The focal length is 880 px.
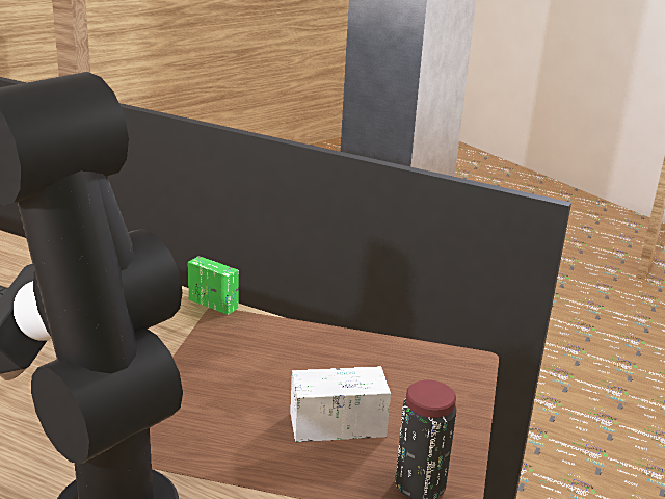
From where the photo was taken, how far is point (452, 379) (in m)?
1.34

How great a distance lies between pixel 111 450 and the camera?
93.6cm

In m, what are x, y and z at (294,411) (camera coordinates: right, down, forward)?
(-0.051, 0.219, 1.189)

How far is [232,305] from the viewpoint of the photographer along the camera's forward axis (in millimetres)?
1476

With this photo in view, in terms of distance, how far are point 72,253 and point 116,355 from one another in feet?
0.39

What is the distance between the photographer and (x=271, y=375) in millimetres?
1324

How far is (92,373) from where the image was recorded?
0.90 meters

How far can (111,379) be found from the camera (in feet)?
2.95

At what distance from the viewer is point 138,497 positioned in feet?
3.22

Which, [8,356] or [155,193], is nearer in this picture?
[8,356]

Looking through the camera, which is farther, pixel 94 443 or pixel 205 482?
pixel 205 482

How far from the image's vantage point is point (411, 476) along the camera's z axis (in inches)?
42.49

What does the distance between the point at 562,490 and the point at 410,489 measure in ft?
4.00

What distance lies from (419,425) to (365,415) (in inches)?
6.03

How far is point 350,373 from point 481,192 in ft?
1.75

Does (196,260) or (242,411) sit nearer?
(242,411)

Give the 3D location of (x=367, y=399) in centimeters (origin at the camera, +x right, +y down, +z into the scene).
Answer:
(4.6, 20.0, 117.3)

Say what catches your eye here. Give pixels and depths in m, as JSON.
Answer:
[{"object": "box", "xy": [213, 285], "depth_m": 1.466}, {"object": "jar", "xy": [425, 440], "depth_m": 1.049}]
